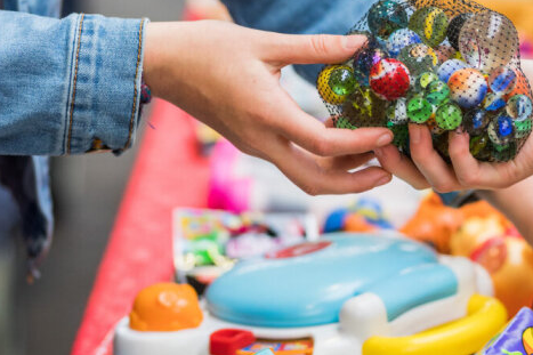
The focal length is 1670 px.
Given 40 centimeters, is the mesh bag of marbles at 433,53 nearer the camera than that? Yes or no? no
Quick one: depth of the teal toy lid at 328,280? Use a full sentence. Relative to the camera, the teal toy lid at 328,280 sits at a depth of 99.6 centimeters.
Which one is farther, camera-wise: the surface at 505,134 or the surface at 459,233? Use a full sentence. In this photo, of the surface at 505,134 and the surface at 459,233, the more distant one is the surface at 459,233.
Camera-to-surface at 50,37 range? Use a full sentence. From the viewpoint of this photo, the surface at 50,37 is 89.0 centimeters away.
Checking: how far is the surface at 451,237 from my camera right now? Use a full sentence. From the lens, the surface at 451,237 is about 112.7 centimeters away.
